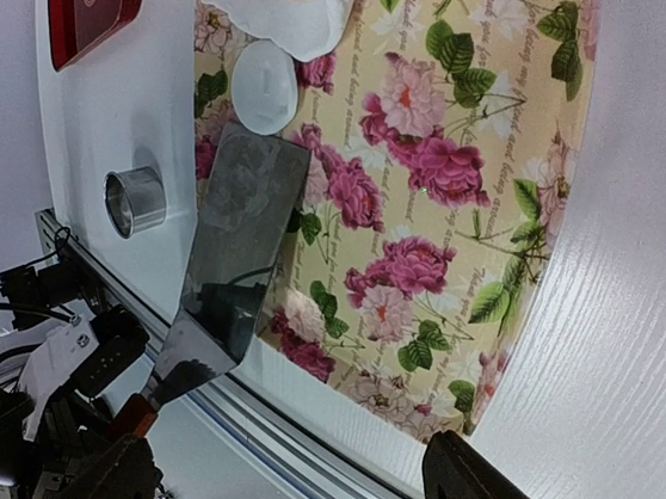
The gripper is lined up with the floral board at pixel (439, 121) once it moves 5.8 cm right and 6.5 cm up.
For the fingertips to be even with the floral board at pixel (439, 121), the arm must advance 9.9 cm.
